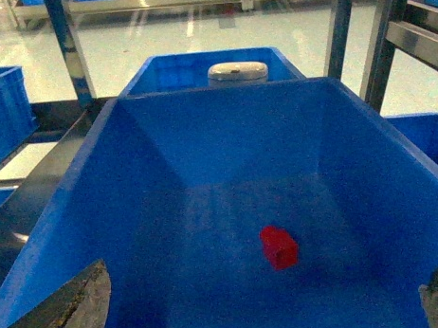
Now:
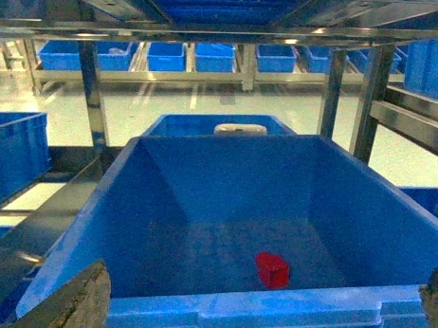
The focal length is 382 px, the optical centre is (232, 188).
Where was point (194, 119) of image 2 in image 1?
[187, 60]
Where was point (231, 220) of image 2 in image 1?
[232, 181]
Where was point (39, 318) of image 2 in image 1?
on the gripper
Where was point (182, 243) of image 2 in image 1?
[179, 214]
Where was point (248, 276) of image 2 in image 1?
[253, 252]
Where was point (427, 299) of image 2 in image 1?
on the gripper
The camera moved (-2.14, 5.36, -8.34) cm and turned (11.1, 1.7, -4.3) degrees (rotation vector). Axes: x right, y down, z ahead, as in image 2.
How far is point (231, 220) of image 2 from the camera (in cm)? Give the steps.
In image 1: (232, 181)
Lens distortion: small
With the camera's turn undone = (232, 181) rotated by (-11.1, -1.7, 4.3) degrees = (218, 255)
Parallax in y = 255 − 220 = 35 px
Pixels from centre = 255 − 188 = 67 px
Depth = (focal length × move down − pixels from centre × move ahead) / parallax = (382 × 5.36 − 67 × (-8.34)) / 35 = (2047.52 − (-558.78)) / 35 = 2606.3 / 35 = 74.5 cm
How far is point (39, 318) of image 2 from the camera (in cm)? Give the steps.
In image 1: it moves with the camera, so can't triangulate
Depth by eye ≈ 7.5 cm
